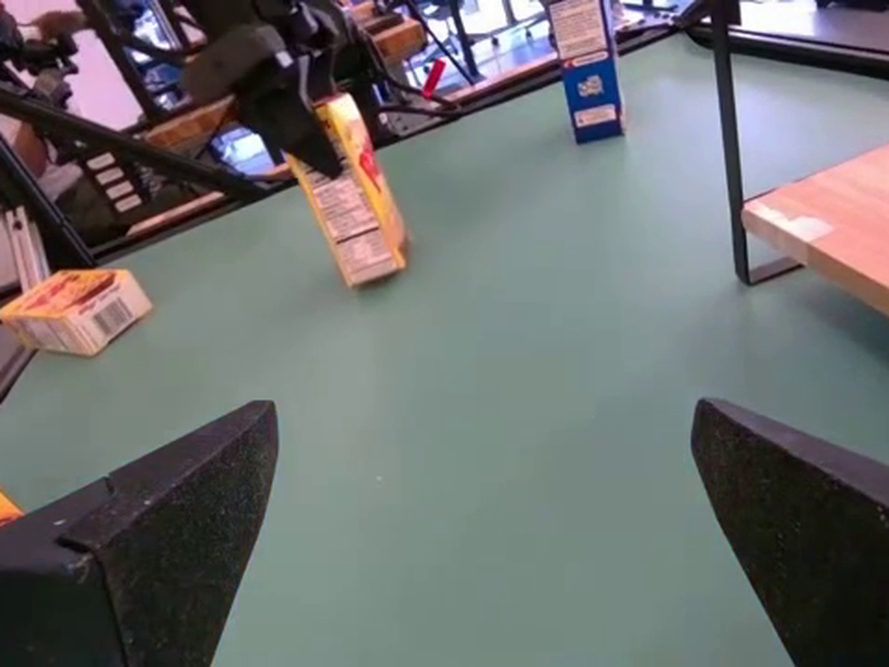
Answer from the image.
The gripper is lined up with the yellow box near column 358, row 189 once it moves 67 mm to the left and 3 mm up.
Looking down the gripper's axis, the fingertips are behind the yellow box near column 358, row 189 by 311 mm.
